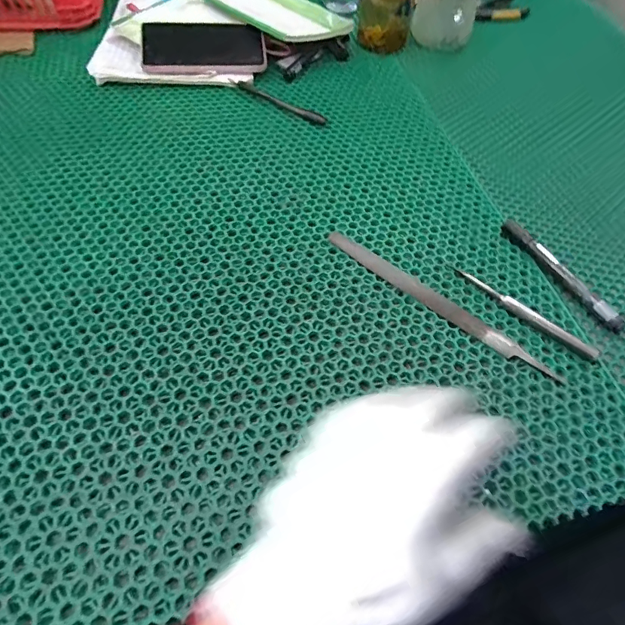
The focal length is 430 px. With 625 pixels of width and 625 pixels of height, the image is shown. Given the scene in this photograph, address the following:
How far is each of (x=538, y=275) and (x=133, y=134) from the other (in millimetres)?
479

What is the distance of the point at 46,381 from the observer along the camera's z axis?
335 mm

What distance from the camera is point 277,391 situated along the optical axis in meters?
0.342

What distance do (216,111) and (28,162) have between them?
226 mm

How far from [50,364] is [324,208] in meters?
0.294

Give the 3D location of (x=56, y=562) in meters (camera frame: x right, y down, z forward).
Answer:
(-0.159, 0.155, 0.270)

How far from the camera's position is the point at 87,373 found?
0.341 meters

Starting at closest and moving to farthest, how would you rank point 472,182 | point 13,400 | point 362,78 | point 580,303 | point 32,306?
point 13,400 → point 32,306 → point 580,303 → point 472,182 → point 362,78

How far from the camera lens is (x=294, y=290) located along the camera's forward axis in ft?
1.312

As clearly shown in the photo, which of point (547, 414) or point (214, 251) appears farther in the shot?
point (214, 251)

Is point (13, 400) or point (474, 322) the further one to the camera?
point (474, 322)

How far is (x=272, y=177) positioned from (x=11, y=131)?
31.2 cm

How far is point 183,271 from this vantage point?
1.330ft

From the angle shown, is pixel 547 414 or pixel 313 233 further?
pixel 313 233

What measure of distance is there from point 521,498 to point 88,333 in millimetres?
356

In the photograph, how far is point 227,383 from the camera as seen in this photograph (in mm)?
343

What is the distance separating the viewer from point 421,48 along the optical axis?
2.260 ft

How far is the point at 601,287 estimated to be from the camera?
43.2 centimetres

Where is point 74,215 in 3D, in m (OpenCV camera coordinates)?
(-0.240, -0.098, 0.439)

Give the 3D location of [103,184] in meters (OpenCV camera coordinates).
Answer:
(-0.224, -0.137, 0.467)

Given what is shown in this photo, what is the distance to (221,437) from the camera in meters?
0.319

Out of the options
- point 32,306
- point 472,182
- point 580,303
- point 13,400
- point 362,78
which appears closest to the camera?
point 13,400

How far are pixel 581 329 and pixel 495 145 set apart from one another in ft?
0.955
